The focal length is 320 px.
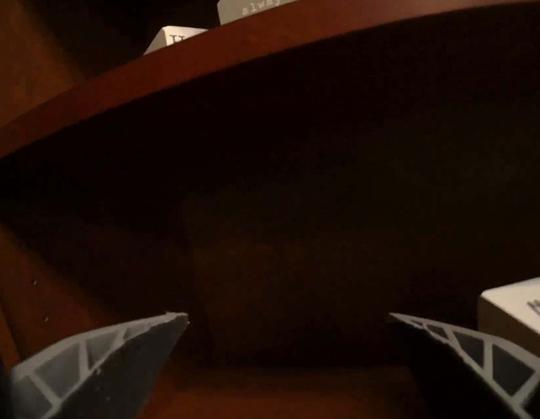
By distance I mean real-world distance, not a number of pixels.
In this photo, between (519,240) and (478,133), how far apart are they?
0.14m

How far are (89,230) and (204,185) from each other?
0.576ft

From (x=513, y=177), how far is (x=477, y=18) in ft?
1.00

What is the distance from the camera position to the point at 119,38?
0.39 m

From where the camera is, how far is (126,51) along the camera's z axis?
1.313ft

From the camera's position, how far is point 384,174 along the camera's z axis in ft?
1.24

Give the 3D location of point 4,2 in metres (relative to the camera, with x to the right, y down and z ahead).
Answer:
(-0.230, -0.181, 0.229)

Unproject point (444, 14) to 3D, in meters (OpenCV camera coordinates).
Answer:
(0.060, -0.068, 0.101)

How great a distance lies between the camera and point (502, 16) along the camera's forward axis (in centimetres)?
10.3

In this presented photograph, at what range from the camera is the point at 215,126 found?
23.6cm

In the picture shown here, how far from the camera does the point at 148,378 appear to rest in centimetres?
8.6

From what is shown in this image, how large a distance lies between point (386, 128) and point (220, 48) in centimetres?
29.1

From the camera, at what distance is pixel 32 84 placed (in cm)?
26.3

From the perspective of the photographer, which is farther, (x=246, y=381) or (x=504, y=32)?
(x=246, y=381)

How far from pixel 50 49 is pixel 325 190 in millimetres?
330

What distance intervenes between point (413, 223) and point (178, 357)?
341mm

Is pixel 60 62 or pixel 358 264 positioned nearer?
pixel 60 62

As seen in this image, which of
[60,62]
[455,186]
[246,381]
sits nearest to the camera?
[60,62]

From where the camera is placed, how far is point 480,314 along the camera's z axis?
0.18 metres

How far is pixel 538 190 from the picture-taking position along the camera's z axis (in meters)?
0.33

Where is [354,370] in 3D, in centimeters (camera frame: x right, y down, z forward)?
(10.2, 19.5, 36.6)

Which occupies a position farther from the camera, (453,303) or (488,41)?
(453,303)

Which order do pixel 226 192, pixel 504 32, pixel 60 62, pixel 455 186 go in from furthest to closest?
pixel 226 192 → pixel 455 186 → pixel 60 62 → pixel 504 32
